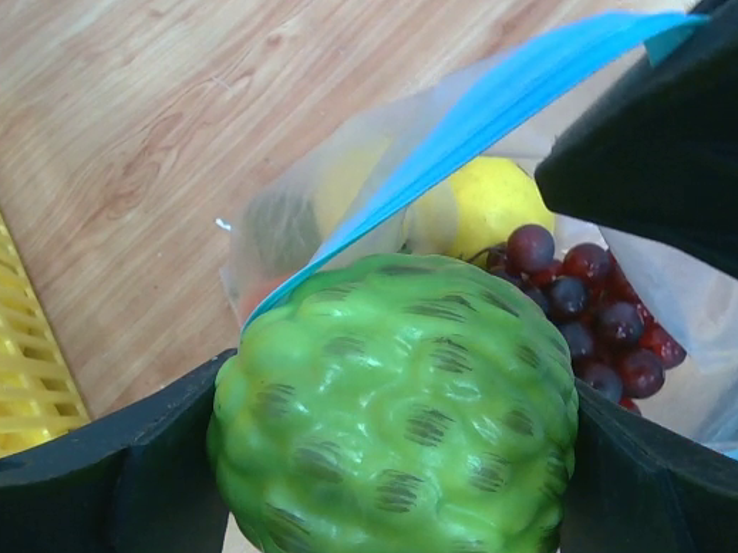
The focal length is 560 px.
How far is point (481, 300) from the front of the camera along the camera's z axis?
98 mm

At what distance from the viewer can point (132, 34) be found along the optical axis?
1.285 ft

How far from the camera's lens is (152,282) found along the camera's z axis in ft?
1.15

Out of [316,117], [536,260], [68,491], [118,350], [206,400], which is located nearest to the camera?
[68,491]

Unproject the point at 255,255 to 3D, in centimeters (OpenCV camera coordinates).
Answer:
(-6.9, -1.3, 34.5)

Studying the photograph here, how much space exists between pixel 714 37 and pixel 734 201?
26 millimetres

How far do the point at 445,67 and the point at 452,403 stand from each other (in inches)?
13.34

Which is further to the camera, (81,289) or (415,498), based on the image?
(81,289)

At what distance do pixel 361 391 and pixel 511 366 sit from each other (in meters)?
0.03

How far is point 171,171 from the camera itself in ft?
1.21

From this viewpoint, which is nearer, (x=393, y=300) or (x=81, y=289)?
(x=393, y=300)

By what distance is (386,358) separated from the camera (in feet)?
0.29

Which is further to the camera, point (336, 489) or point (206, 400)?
point (206, 400)

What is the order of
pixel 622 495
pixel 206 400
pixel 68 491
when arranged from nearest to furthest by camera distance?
pixel 68 491 < pixel 622 495 < pixel 206 400

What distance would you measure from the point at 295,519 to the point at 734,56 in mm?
86

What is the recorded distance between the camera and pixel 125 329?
0.34 metres

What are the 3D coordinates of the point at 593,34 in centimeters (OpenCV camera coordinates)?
(3.1, -3.3, 7.6)

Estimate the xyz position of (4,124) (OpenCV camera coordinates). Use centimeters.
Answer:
(-23.8, -9.9, 37.7)

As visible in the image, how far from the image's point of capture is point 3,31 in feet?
1.29

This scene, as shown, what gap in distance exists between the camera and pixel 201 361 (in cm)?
33.7

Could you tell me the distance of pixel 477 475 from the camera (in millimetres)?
81

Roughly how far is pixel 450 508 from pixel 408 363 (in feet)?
0.07

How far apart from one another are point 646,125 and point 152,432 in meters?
0.09
